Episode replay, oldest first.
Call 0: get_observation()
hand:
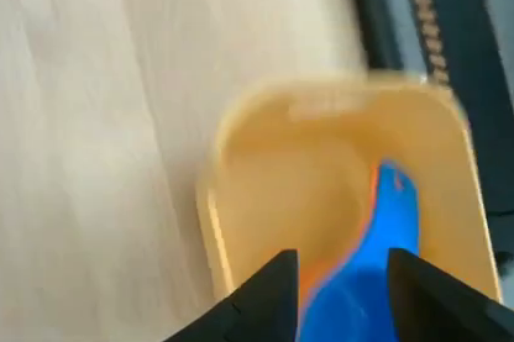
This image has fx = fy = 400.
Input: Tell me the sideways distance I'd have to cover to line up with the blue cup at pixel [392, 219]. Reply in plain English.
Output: The TCP must translate sideways to align with the blue cup at pixel [392, 219], by 3.6 cm right.
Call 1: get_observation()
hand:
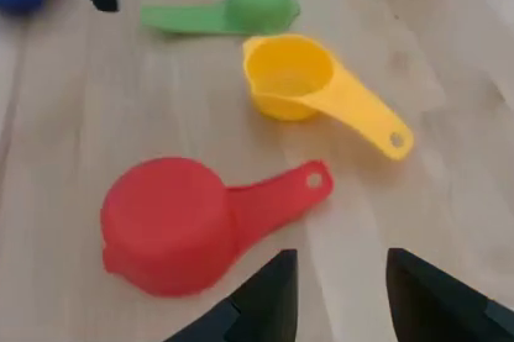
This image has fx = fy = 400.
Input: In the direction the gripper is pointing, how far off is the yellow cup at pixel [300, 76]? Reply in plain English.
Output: The approach-axis offset between the TCP and the yellow cup at pixel [300, 76] is 21.9 cm.
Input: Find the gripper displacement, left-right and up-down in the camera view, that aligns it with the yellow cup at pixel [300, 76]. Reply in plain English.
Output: You point straight at the yellow cup at pixel [300, 76] after moving 1.2 cm left and 3.4 cm up.
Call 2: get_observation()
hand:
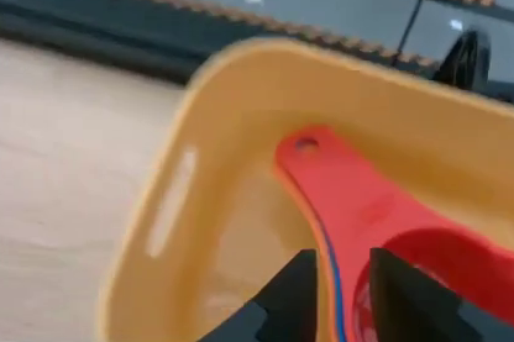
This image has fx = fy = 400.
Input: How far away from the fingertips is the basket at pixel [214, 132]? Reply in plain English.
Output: Straight-line range from the fingertips to the basket at pixel [214, 132]: 9.2 cm.
